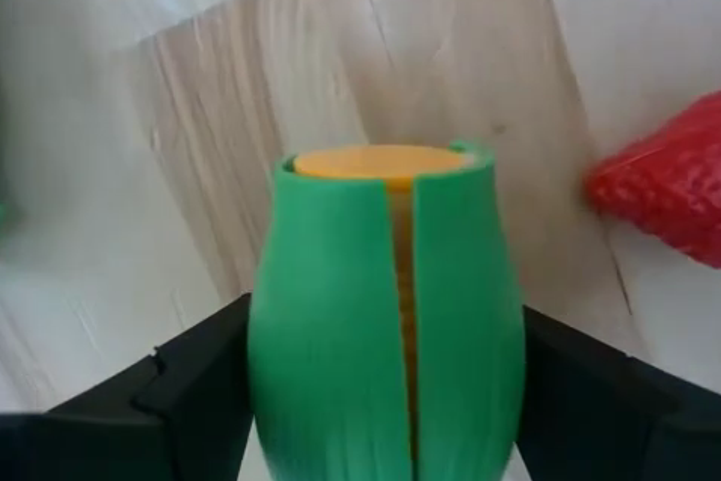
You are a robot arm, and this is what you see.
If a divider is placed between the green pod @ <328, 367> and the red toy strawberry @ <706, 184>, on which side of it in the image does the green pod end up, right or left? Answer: left
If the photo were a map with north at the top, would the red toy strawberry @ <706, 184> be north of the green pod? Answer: yes
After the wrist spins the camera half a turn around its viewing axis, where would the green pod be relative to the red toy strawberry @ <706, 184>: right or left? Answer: right
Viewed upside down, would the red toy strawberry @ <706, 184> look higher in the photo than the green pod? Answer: no
